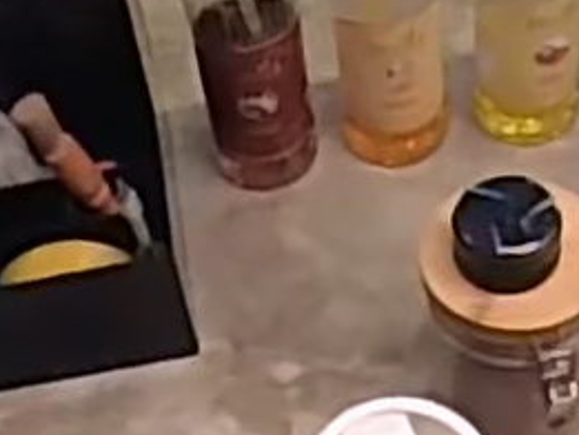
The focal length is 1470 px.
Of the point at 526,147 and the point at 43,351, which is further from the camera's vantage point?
the point at 526,147

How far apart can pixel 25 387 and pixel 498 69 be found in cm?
36.4

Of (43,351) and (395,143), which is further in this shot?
(395,143)

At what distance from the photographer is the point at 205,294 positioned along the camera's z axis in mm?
960

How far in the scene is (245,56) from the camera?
0.927 m

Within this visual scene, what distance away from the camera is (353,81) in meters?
0.960

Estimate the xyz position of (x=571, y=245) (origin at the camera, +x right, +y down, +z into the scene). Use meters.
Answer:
(0.148, 0.014, 0.780)

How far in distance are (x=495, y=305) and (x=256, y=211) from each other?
0.875 feet

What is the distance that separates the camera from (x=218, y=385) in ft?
3.016

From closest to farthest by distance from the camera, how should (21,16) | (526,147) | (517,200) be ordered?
(517,200)
(21,16)
(526,147)

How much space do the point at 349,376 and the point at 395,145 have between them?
192mm

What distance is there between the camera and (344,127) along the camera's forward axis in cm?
103.0

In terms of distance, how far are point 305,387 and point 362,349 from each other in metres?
0.043

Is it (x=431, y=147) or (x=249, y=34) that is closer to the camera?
(x=249, y=34)

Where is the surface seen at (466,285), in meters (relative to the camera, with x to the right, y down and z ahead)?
(0.093, 0.035, 0.775)

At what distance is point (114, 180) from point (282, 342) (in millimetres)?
147

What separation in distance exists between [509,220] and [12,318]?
1.062ft

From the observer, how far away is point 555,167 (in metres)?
0.987

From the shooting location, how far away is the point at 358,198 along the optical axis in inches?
38.85

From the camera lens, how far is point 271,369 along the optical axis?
91.8 centimetres

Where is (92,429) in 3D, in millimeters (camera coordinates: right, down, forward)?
(-121, 129, 907)

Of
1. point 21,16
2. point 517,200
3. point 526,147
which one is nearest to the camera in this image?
point 517,200

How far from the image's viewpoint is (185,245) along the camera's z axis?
99.0cm
